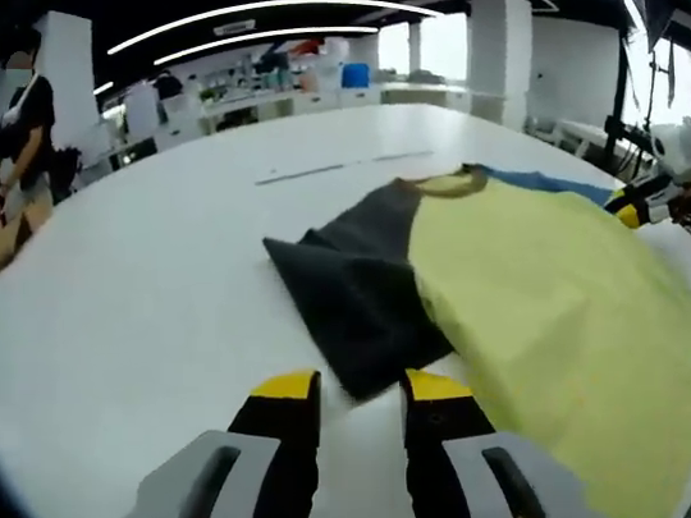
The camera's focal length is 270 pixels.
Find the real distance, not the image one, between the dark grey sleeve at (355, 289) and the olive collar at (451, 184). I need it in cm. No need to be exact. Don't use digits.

Twenty-two centimetres.

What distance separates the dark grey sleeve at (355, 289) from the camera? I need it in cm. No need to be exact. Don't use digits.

Sixteen centimetres.

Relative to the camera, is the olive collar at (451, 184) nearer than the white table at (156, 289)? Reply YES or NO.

NO.

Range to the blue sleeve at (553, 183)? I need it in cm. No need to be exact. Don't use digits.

Thirty-one centimetres.

